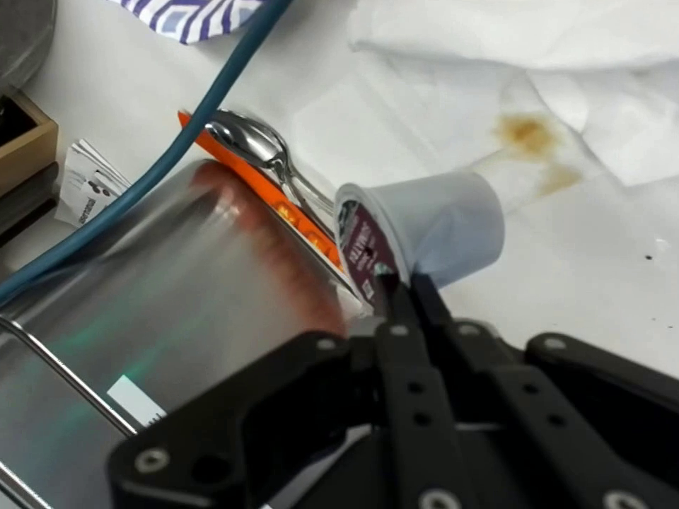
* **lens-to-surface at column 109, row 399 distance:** 10.1 in.
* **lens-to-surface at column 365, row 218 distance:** 7.1 in.
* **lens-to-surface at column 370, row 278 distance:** 7.5 in.
